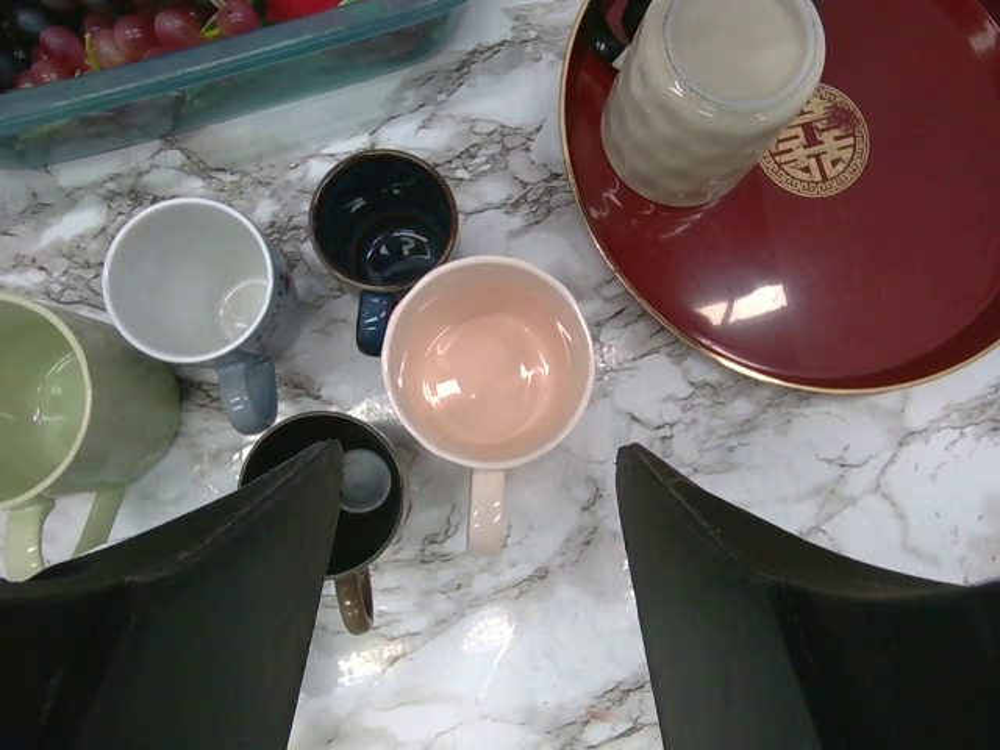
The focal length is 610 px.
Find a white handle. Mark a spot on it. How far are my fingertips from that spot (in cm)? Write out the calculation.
Where the fingertips would meet: at (477, 460), depth ≈ 14.9 cm
White handle: at (488, 527), depth ≈ 25.5 cm
Forward = object depth − fingertip depth = 25.5 − 14.9 = 10.6 cm
Right of the fingertips ≈ 0.0 cm
Down from the fingertips ≈ 4.1 cm
Distance = √(forward² + right² + down²) = √(10.6² + 0.0² + 4.1²) = 11.4 cm
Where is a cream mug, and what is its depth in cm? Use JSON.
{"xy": [488, 352], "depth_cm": 33.6}
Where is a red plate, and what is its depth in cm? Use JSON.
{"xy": [841, 274], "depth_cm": 34.7}
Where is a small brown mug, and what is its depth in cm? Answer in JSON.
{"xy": [383, 477], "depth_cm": 27.5}
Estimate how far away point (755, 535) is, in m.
0.089
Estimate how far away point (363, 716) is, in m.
0.319
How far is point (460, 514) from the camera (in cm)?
33.0
